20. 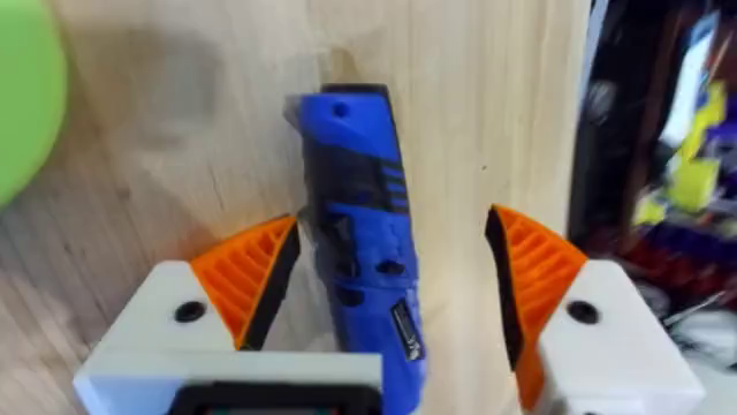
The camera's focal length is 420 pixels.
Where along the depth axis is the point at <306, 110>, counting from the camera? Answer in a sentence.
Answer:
The camera depth at the point at <306, 110> is 17.3cm.
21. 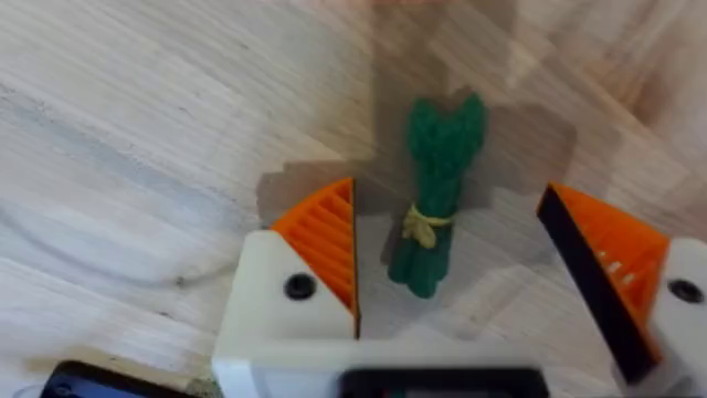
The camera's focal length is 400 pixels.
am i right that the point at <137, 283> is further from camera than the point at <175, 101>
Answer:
yep
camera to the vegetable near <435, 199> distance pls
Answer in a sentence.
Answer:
From the viewpoint of this photo, the vegetable near <435, 199> is 18.9cm away.
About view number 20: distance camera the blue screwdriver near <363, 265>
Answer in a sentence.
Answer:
The distance between the lens and the blue screwdriver near <363, 265> is 20.0cm.
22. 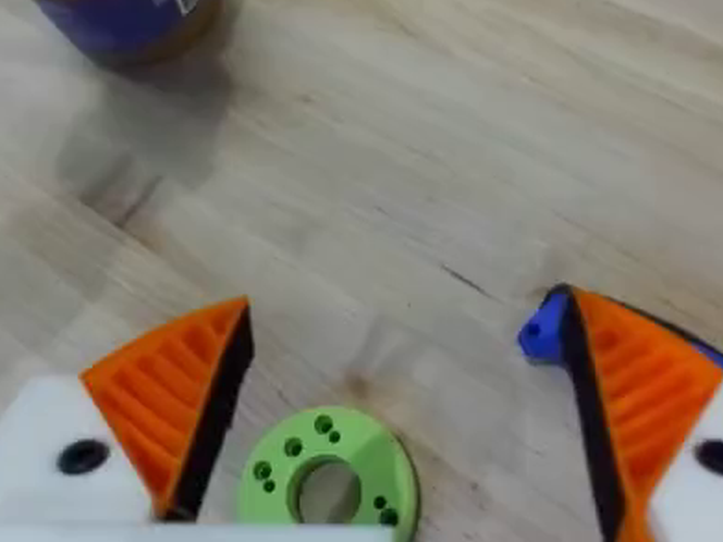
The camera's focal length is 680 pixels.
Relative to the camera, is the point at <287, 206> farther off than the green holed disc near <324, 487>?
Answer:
yep
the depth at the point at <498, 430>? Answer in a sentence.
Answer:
Along the camera's viewing axis, the point at <498, 430> is 35.0cm out.
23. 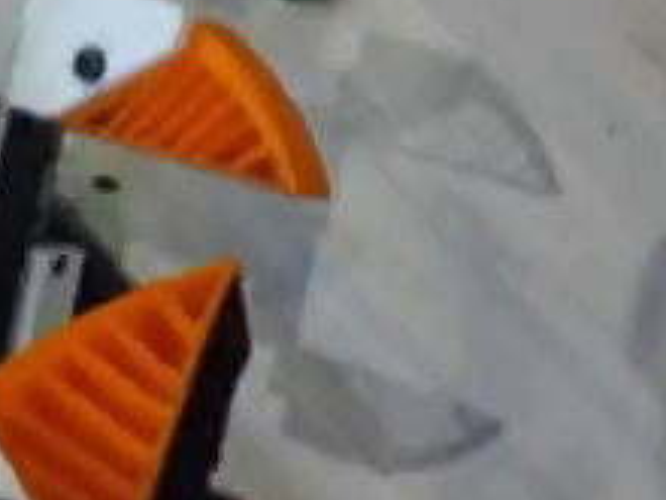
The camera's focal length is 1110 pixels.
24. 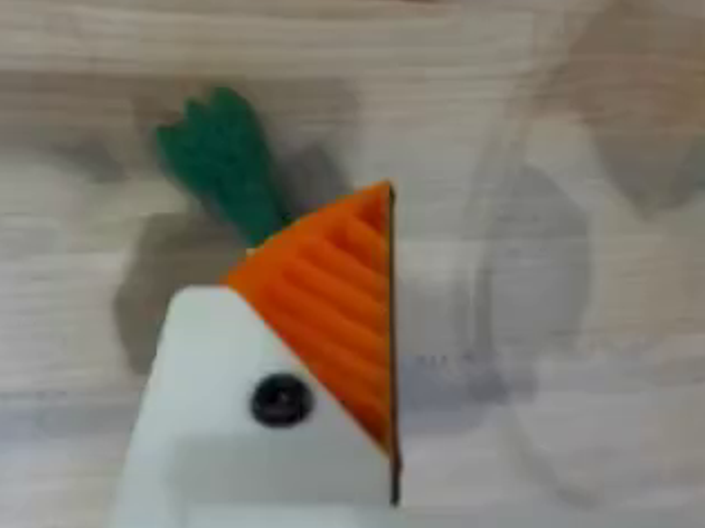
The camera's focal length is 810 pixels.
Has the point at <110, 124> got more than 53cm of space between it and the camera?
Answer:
nope
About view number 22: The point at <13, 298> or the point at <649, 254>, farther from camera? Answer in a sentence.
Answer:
Depth comparison of the point at <13, 298> and the point at <649, 254>: the farther is the point at <13, 298>.
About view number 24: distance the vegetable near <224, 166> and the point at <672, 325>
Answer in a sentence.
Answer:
The point at <672, 325> lies at a distance from the vegetable near <224, 166> of about 20.8cm.
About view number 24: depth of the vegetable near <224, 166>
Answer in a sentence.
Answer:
The vegetable near <224, 166> sits 29.4cm from the camera.
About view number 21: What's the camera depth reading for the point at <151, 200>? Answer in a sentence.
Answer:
The estimated depth of the point at <151, 200> from the camera is 19.3cm.
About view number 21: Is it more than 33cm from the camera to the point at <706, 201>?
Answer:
nope
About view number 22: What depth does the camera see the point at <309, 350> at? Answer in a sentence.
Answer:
The range from the camera to the point at <309, 350> is 38.8cm.
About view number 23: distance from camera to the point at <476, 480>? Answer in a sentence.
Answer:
By my estimate, the point at <476, 480> is 45.4cm from the camera.
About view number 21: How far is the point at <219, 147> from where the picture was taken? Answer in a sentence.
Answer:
The distance between the lens and the point at <219, 147> is 18.5cm.
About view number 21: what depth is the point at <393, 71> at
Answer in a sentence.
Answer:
The z-distance from the camera to the point at <393, 71> is 17.8cm.
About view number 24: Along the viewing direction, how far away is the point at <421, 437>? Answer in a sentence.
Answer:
Seen from the camera, the point at <421, 437> lies at a depth of 32.6cm.
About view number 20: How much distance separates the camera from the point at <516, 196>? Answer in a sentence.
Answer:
The camera sees the point at <516, 196> at a depth of 37.6cm.
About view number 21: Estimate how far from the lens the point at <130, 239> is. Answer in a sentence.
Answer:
The range from the camera to the point at <130, 239> is 20.0cm.
